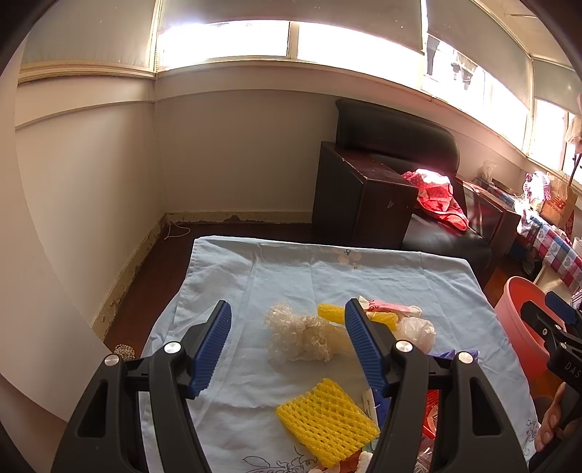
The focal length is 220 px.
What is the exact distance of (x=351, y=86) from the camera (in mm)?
936

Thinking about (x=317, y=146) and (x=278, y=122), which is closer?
(x=278, y=122)

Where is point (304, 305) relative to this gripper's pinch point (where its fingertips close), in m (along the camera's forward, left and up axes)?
(0.153, -0.020, -0.040)

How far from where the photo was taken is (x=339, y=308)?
8.00 inches

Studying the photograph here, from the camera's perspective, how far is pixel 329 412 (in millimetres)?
148

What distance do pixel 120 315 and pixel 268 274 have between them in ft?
2.846

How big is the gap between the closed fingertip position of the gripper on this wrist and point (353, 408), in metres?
0.112

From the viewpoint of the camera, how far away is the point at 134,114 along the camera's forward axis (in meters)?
0.758

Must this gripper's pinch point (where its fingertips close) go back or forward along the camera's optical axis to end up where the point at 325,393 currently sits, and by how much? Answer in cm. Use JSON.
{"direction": "forward", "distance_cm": 3.5}

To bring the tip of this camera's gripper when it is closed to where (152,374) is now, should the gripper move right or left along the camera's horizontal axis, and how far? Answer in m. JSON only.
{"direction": "left", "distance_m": 0.046}

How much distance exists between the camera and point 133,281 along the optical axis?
923 millimetres

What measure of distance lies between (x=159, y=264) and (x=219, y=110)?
873 mm

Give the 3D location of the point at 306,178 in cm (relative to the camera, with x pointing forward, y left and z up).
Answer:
(127.2, -10.2, 40.4)

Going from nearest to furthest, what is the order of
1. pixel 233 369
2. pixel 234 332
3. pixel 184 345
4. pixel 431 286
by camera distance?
pixel 184 345 < pixel 233 369 < pixel 234 332 < pixel 431 286

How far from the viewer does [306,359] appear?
21.0cm

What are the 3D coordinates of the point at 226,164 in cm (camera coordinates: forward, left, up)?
(117.7, 35.5, 47.0)

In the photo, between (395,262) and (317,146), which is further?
(317,146)

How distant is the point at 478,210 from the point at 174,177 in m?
1.675

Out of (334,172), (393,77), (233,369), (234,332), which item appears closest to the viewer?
(233,369)

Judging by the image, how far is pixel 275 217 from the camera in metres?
1.413

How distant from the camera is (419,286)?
1.053 feet

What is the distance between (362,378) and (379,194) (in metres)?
0.509

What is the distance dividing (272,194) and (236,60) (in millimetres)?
819

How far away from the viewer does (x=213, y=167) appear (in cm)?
117.9

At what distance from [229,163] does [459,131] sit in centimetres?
155.9

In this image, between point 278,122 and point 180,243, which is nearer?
point 278,122

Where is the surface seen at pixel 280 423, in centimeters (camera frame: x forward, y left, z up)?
(15.8, 0.8, -16.0)
